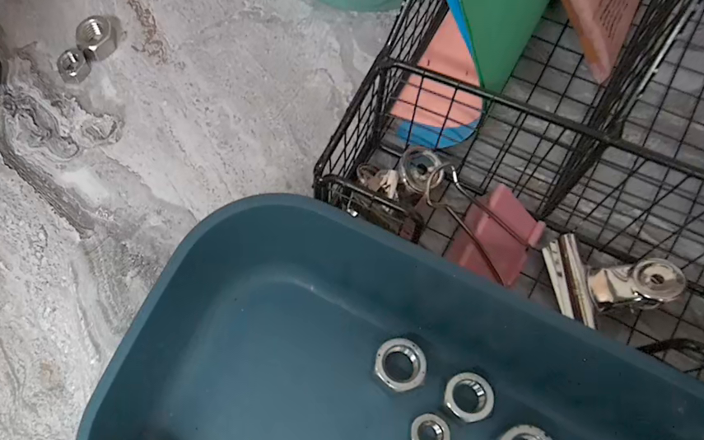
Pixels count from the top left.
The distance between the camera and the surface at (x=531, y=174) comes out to 32.9 centimeters.
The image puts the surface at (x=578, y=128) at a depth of 25.2 centimeters.
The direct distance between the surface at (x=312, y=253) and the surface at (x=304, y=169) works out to 6.6 centimeters.
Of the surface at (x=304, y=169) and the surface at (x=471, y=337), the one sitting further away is the surface at (x=304, y=169).
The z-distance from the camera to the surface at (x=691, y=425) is 24.5 centimeters.
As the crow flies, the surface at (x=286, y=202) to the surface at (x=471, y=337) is 10.4 centimeters.
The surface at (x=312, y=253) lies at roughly 27.6 centimeters from the camera.
